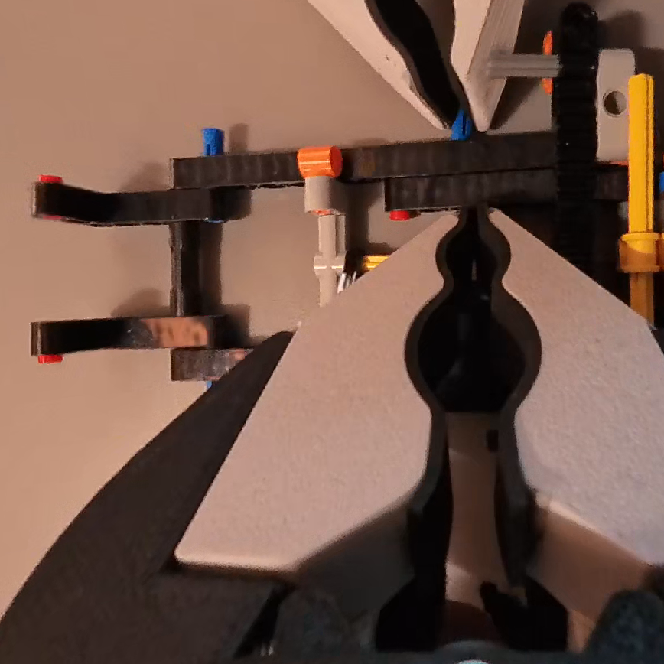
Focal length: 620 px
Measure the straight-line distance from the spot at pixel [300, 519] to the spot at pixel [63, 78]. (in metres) Straight line: 0.163m.
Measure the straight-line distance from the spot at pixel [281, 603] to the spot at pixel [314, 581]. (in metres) Straight line: 0.004m.
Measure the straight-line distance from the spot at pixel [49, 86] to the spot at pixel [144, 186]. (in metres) Straight line: 0.042m.
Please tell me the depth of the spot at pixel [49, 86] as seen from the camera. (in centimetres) It's 19.0cm away.
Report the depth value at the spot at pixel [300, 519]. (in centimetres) Depth: 7.3cm.
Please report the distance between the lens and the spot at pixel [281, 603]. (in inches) That's 2.6in.
